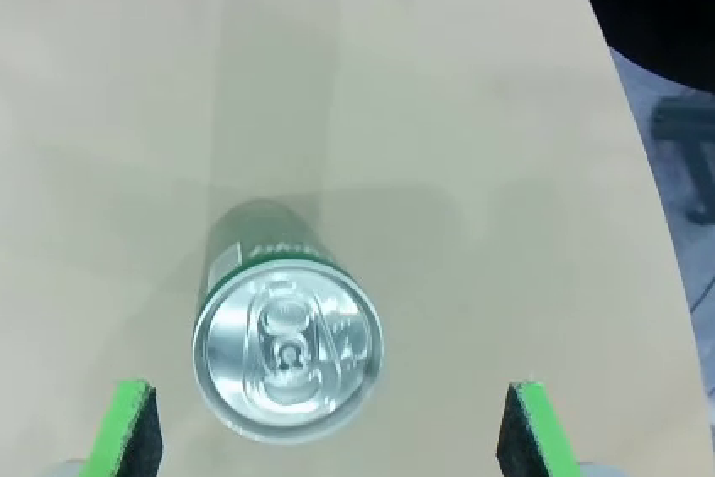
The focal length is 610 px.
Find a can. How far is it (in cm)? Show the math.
Position in the image: (286, 328)
Opposite edges: (202, 389), (342, 270)
Size in the image = √((342 - 202)² + (389 - 270)²) = 184 px
Physical size ≈ 4.9 cm
Distance = focal length · physical size / size in the image = 610 · 4.9 / 184 = 16.2 cm
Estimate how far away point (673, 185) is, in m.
1.233
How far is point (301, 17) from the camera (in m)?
0.266
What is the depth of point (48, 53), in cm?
24.8
